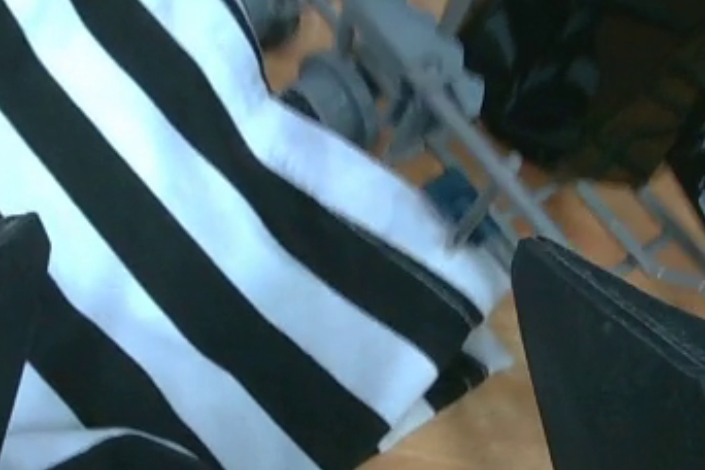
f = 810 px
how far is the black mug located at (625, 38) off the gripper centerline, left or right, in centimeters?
Right 7.6 centimeters.
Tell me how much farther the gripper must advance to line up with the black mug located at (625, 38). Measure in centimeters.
Approx. 5.4 centimeters.
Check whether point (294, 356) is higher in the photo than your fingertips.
No.
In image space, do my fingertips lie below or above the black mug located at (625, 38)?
Below.
